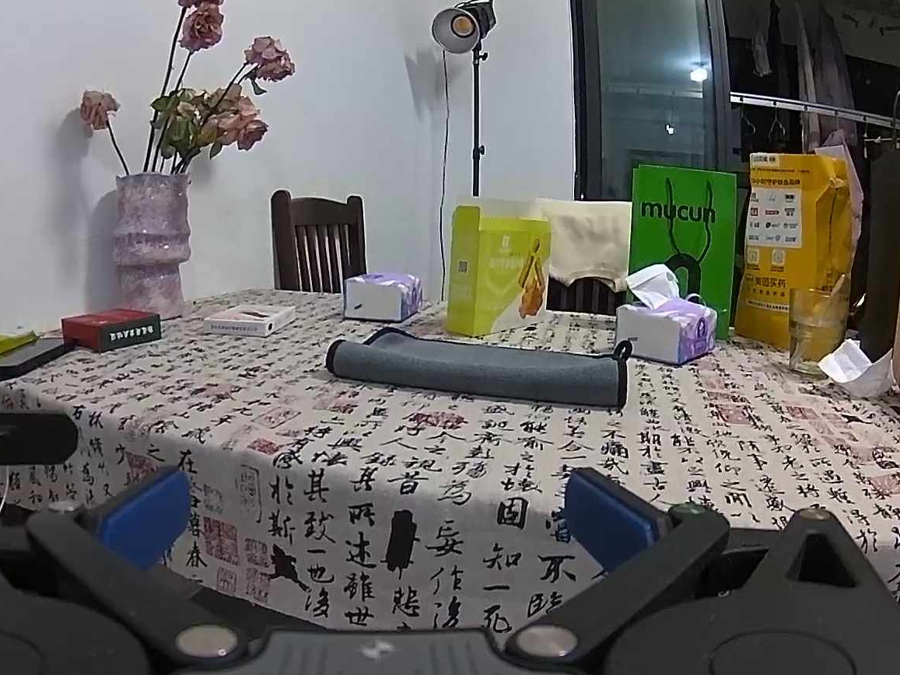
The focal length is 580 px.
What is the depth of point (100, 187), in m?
0.87
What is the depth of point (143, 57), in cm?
90.6
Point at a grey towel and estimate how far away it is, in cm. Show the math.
Position in the image: (388, 358)
Edges: (327, 359), (626, 374)
Span in the image = sqrt((626 - 327)**2 + (374 - 359)**2) = 299 px
True span ~ 28.8 cm
Depth = focal length * true span / span in the image = 580 * 28.8 / 299 = 55.9 cm
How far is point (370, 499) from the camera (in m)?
0.35
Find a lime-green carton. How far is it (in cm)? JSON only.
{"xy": [501, 250], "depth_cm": 81.1}
